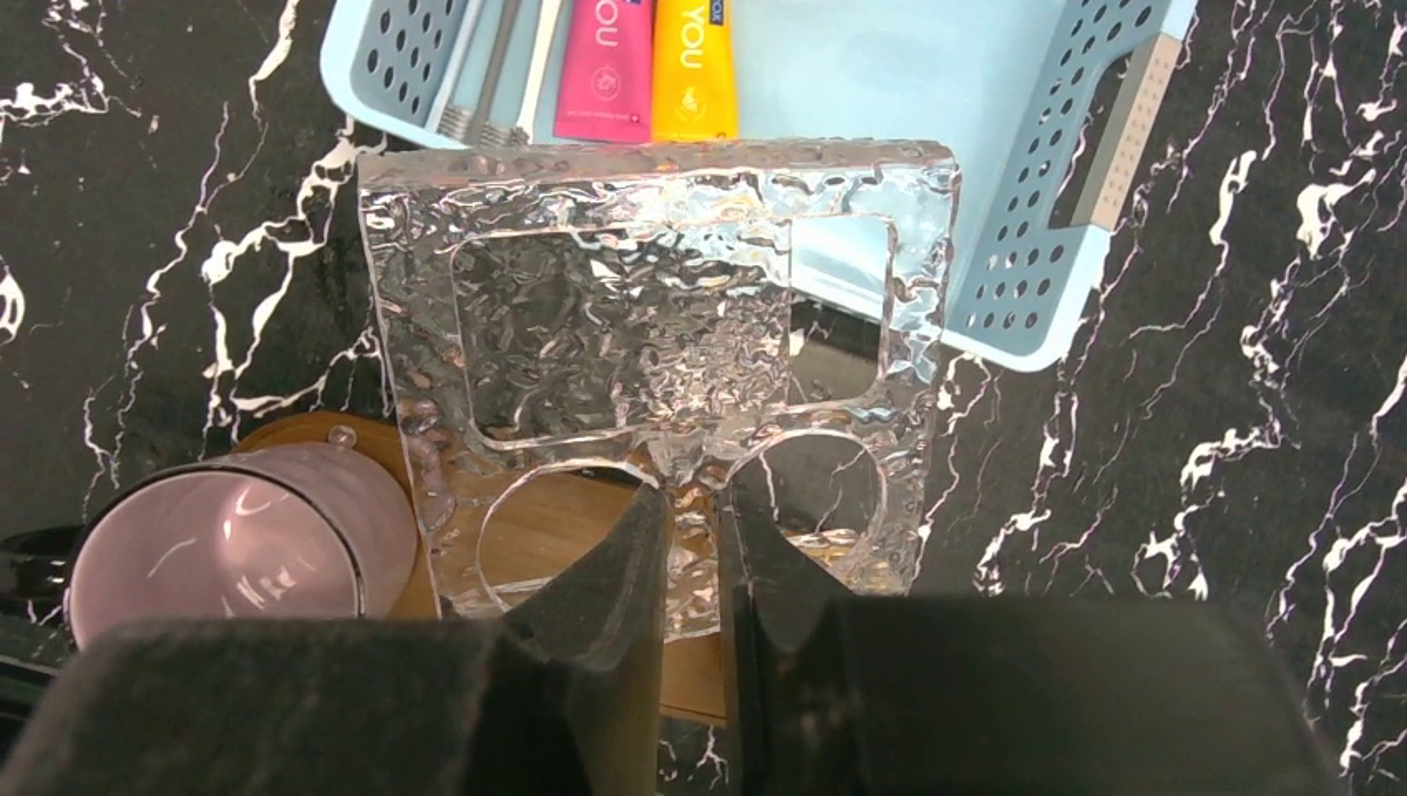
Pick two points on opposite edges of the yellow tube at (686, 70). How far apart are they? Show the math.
Physical size ≈ 3.5 cm
Edges: (654, 70), (732, 70)
Apparent size = 732 - 654 = 78 px
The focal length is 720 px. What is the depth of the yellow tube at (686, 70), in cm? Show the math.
Depth = focal length * physical size / apparent size = 720 * 3.5 / 78 = 32.3 cm
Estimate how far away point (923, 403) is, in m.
0.143
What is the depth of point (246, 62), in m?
0.315
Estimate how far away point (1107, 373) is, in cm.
38.1
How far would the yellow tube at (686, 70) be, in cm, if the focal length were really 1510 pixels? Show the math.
Depth = focal length * physical size / apparent size = 1510 * 3.5 / 78 = 67.8 cm
